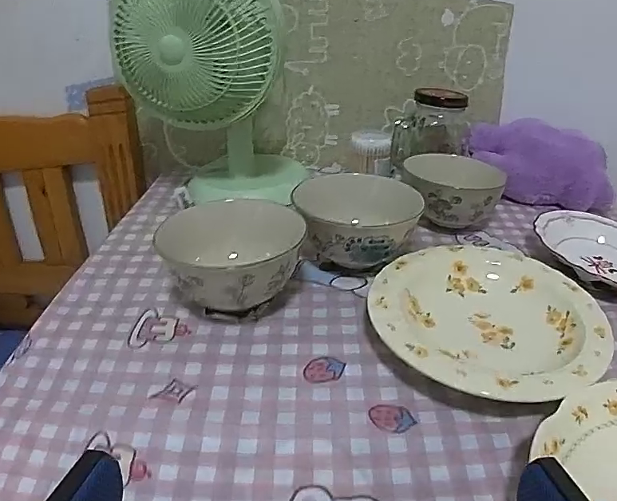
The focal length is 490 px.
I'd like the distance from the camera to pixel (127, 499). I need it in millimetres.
About 254 mm.
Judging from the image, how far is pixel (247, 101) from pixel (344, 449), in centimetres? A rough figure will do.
I get 38 cm.
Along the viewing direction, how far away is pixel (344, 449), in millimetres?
Looks like 292 mm.
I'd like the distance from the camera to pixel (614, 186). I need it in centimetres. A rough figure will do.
I'd say 72 cm.
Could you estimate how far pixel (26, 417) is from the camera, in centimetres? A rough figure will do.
Around 30 cm.
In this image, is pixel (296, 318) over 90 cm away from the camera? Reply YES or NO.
NO
